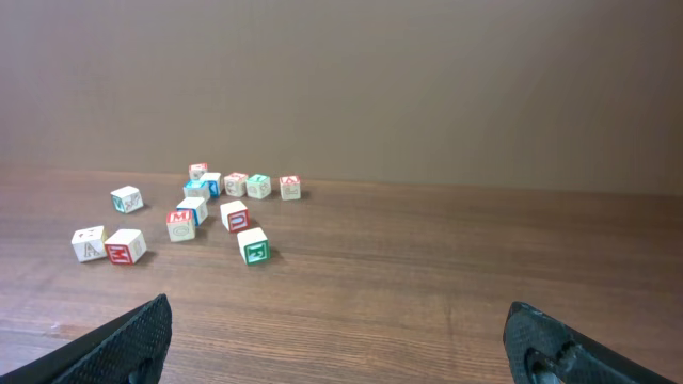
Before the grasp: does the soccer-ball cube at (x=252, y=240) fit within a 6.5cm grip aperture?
Yes
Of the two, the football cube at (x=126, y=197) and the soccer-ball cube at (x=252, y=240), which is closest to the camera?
The soccer-ball cube
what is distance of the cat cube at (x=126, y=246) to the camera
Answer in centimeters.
40.5cm
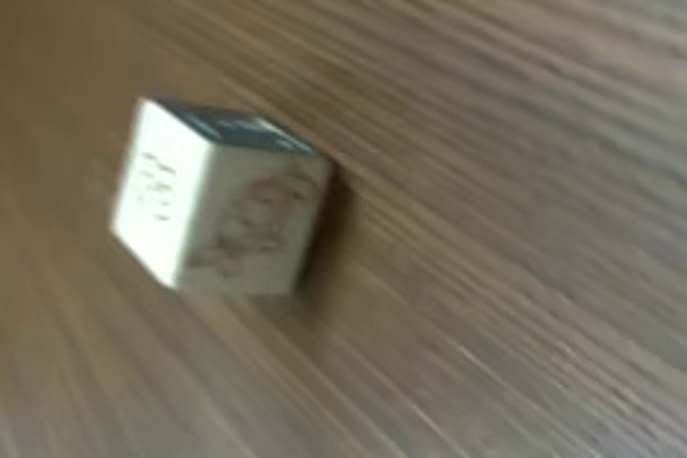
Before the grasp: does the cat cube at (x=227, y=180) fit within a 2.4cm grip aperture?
No
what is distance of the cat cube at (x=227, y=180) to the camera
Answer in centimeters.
17.6cm
